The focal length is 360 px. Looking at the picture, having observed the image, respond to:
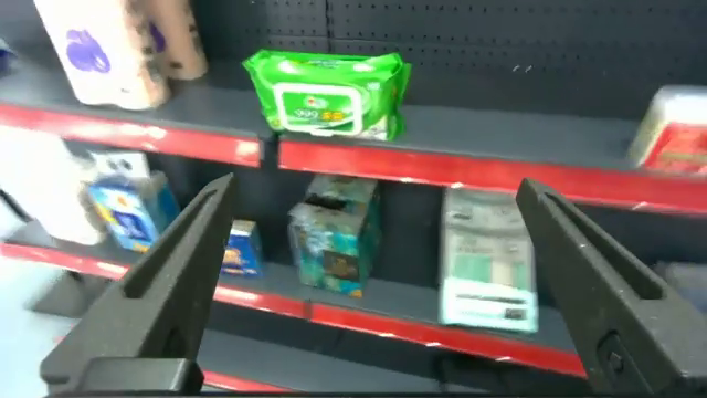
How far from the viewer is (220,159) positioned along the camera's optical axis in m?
0.518

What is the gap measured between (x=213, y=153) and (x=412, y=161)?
0.281 metres

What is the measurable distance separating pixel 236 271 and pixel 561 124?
652 mm

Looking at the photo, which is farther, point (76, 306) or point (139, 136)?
point (76, 306)

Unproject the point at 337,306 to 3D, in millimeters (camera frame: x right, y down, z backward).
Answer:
(-37, 206, -731)

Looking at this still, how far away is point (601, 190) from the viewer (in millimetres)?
437

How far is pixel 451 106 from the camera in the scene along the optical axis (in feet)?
1.868

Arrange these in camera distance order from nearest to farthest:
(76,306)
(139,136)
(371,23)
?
(139,136), (371,23), (76,306)

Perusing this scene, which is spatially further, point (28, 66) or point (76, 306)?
point (76, 306)

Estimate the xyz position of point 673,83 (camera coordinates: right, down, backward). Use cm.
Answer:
(53.5, -20.4, -61.2)

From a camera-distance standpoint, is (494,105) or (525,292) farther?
(525,292)

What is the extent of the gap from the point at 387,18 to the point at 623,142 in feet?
1.393

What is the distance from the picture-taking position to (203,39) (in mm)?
738

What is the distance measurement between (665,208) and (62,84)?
95.8 centimetres

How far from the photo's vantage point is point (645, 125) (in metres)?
0.433

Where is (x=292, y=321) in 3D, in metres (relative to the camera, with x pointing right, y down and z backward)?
(-0.190, 0.351, -1.088)

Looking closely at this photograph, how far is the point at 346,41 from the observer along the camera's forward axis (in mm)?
684

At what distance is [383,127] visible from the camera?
18.72 inches

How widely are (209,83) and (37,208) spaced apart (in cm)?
57.5

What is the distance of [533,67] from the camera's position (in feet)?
2.121

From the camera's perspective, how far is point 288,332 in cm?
106.1

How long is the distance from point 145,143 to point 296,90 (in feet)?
0.874

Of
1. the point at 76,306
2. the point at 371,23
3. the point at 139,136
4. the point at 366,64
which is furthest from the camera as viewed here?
the point at 76,306
